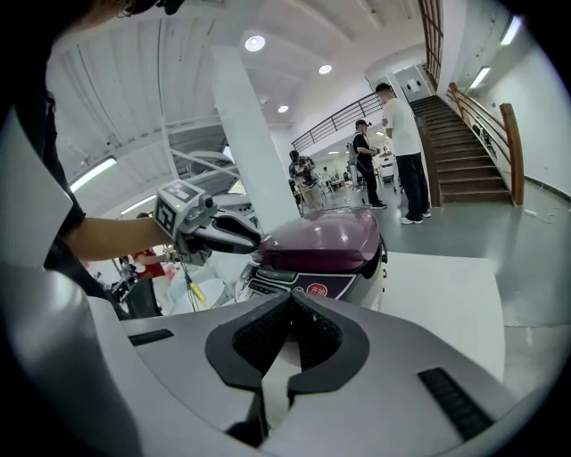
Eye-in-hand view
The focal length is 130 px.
### What's the as-the-crow-flies distance from the point at <335, 246> to the point at <268, 188> (millimeters)? Digits only.
834

### What's the depth of the point at <224, 137> in this frame (millimeters)? Digits only.
1176

### Which is closer to the camera if you compare the point at <405, 147> and the point at <281, 287>?
point at <281, 287>

### What's the distance to the point at <208, 162> from the camera position (millimeters)? Digits only.
899

### Is the point at <335, 246> set back farther from the camera than the point at <252, 140>?
no

### need distance the point at <405, 147> to the point at <208, 162>
Give it in millimeters. Digits only.
1925

### How far back from the lens is the point at <268, 188> (millimeters)? Digits only.
904

